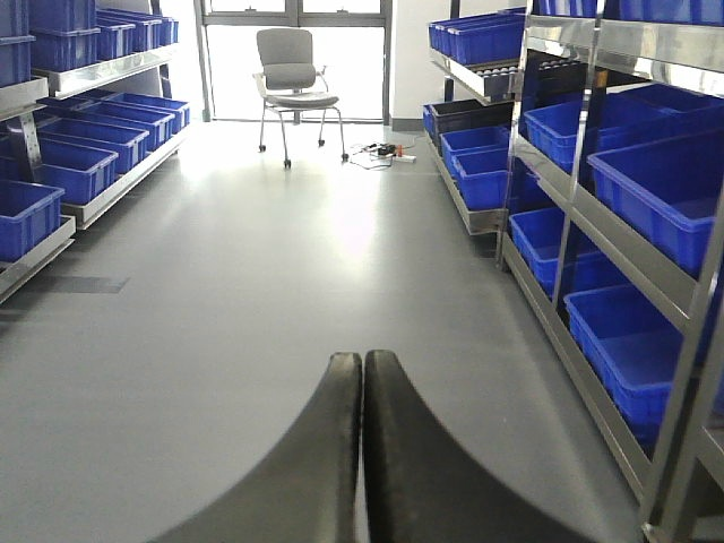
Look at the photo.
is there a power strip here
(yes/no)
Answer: Yes.
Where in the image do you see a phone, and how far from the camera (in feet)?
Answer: I can't see the phone here.
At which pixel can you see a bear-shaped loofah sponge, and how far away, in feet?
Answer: I can't see the bear-shaped loofah sponge here.
